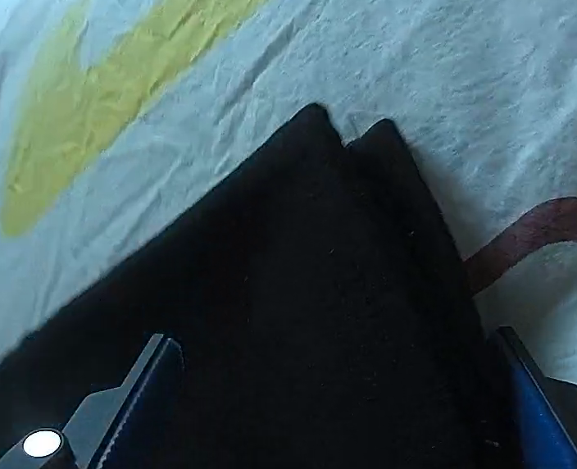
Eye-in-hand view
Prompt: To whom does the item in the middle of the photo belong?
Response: The photo cannot tell.

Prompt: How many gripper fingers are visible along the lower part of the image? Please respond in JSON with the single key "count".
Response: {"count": 2}

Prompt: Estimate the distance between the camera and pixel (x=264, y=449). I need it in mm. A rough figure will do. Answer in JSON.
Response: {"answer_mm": 122}

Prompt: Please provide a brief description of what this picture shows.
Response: A piece of black fabric lies on a pale, wrinkled cloth with yellow and dark reddish markings, with parts of a gripper visible at the bottom edge.

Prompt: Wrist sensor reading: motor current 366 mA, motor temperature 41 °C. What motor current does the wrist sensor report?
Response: The reported motor current is 366 mA.

